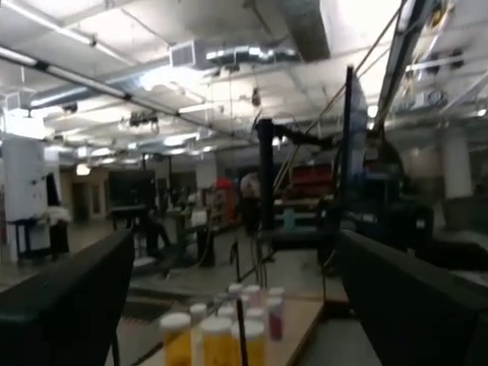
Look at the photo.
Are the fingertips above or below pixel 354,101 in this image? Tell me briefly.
The fingertips appear below pixel 354,101 in the image.
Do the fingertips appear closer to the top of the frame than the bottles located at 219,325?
Yes.
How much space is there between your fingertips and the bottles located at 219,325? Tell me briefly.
It's 15.0 inches.
